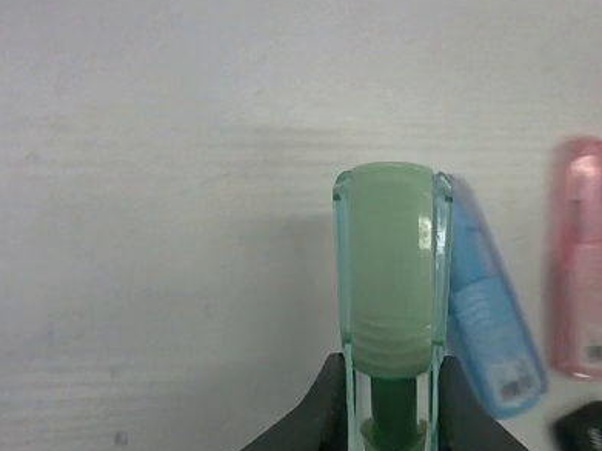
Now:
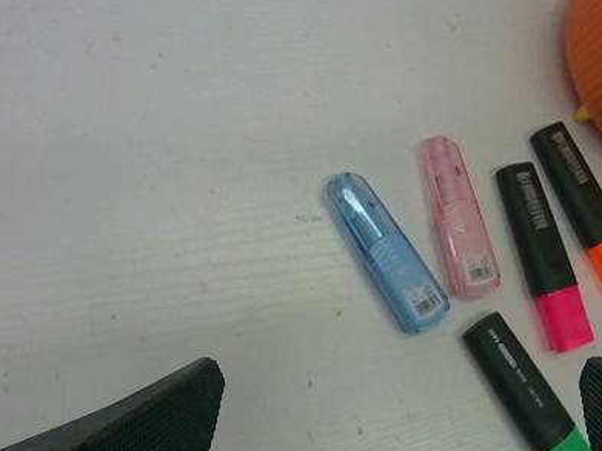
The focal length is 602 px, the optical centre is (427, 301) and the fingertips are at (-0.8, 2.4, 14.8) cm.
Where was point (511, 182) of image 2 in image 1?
out of view
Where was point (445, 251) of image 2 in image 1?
[560, 309]
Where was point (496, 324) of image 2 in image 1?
out of view
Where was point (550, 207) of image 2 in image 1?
out of view
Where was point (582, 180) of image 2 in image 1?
out of view
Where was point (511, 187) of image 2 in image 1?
out of view
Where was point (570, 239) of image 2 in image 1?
out of view
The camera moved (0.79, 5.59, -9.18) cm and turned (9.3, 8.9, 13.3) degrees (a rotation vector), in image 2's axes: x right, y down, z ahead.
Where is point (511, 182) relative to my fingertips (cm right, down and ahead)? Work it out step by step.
Same point in image 1: out of view, so can't triangulate
Depth by eye ≈ 32.6 cm
Right of the camera = (x - centre x) * depth / focal length = (511 - 427) * 32.6 / 602 = 4.5 cm
Down from the camera = (y - centre y) * depth / focal length = (182 - 301) * 32.6 / 602 = -6.4 cm
From the fingertips = (right, down, depth) - fingertips = (4.5, -6.4, 32.6) - (-0.8, 2.4, 14.8) = (5.3, -8.8, 17.8) cm
Would the fingertips close on that exact spot? no
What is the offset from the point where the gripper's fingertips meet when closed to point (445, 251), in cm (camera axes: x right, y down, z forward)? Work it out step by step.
Same point in image 1: (560, 309)
Lens distortion: small
With the camera's turn undone = (560, 309) rotated by (-9.3, -8.9, -13.3) degrees = (476, 386)
Disparity in y = 386 - 251 = 135 px
Pixels from centre = 386 - 301 = 85 px
Depth = (focal length * move down - pixels from centre * move ahead) / disparity = (602 * 5.59 - 85 * (-9.18)) / 135 = (3365.18 - (-780.3)) / 135 = 4145.48 / 135 = 30.7 cm
Right of the camera = (x - centre x) * depth / focal length = (445 - 427) * 30.7 / 602 = 0.9 cm
Down from the camera = (y - centre y) * depth / focal length = (251 - 301) * 30.7 / 602 = -2.5 cm
From the fingertips = (right, down, depth) - fingertips = (0.9, -2.5, 30.7) - (-0.8, 2.4, 14.8) = (1.7, -4.9, 15.9) cm
Would the fingertips close on that exact spot? no
